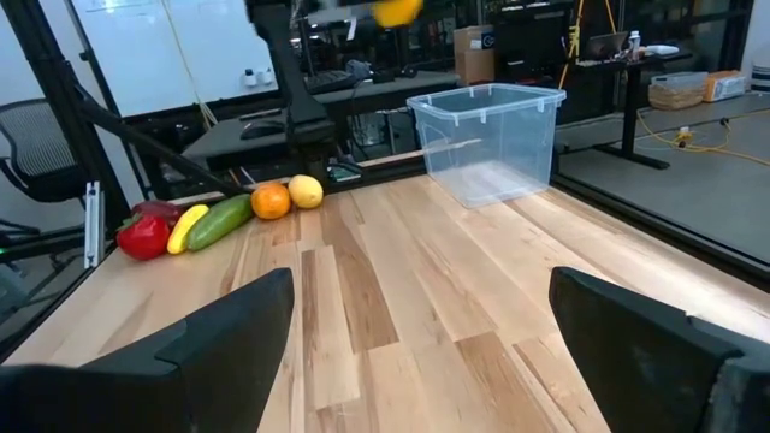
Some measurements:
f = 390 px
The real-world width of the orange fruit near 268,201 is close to 0.065m.
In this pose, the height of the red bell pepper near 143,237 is 0.060m.
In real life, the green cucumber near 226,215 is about 0.121m long.
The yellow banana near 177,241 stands 0.046m high.
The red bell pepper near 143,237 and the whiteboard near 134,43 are 2.846m apart.
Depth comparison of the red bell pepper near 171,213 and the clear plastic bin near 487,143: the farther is the red bell pepper.
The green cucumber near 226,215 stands 0.044m high.
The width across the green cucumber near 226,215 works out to 0.048m.
